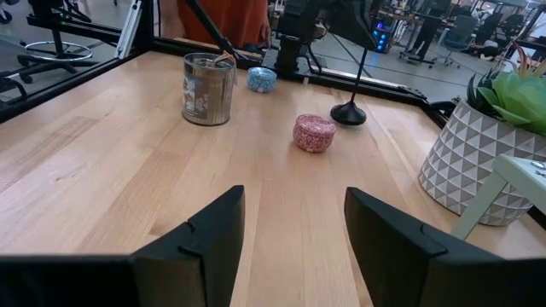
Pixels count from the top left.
### How far off is the pink patterned candle seen at 313,132 from whoever took this picture in cm? Roughly is fine. Format: JSON
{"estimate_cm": 40}

### Width of the pink patterned candle seen at 313,132 please. Use cm. Roughly is fine. Format: JSON
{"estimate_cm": 6}

### Jaw opening for the blue patterned round candle seen at 260,76 in cm? Roughly is fine. Format: JSON
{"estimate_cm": 6}

### How much distance separates the camera from the blue patterned round candle seen at 260,76 in cm? Roughly is fine. Format: JSON
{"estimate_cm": 57}

